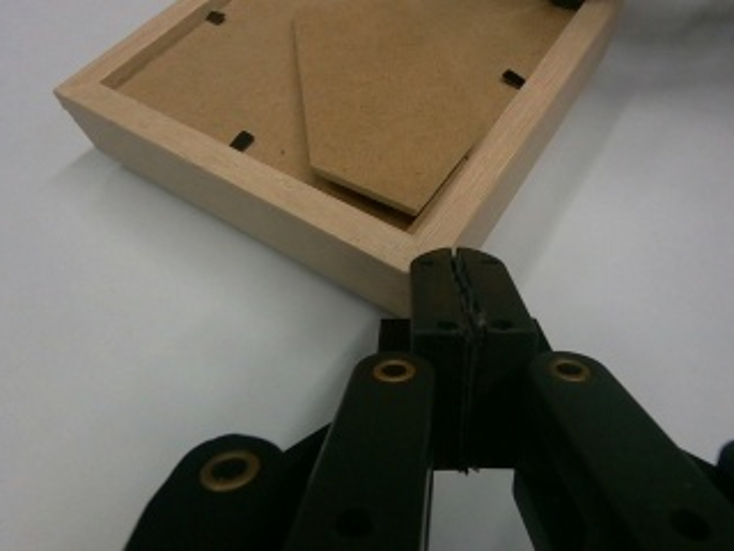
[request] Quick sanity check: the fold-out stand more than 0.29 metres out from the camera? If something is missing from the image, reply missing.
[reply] No.
